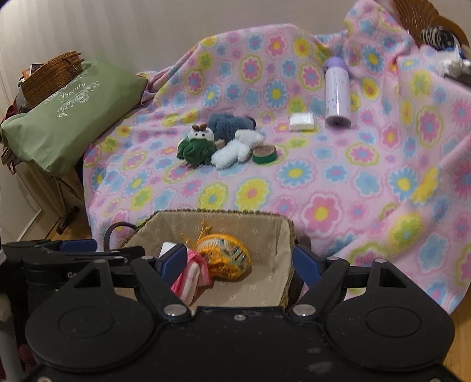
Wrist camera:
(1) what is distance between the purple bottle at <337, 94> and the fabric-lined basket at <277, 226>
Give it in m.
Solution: 0.358 m
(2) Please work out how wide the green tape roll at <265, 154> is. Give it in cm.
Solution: 4.8 cm
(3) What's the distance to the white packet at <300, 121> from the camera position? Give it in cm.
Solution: 48.2 cm
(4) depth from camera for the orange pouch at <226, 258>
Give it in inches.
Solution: 11.4 in
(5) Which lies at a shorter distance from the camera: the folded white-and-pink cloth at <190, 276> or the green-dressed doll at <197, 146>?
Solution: The folded white-and-pink cloth
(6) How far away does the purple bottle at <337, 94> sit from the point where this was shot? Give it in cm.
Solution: 44.2 cm
